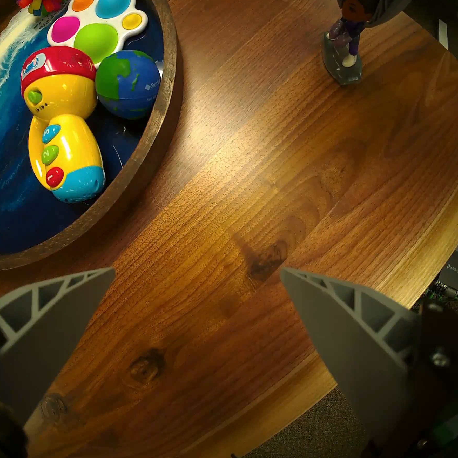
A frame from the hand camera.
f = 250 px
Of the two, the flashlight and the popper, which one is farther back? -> the popper
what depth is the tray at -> 0.237 meters
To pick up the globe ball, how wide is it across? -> 0.057 meters
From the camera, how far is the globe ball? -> 0.212 meters
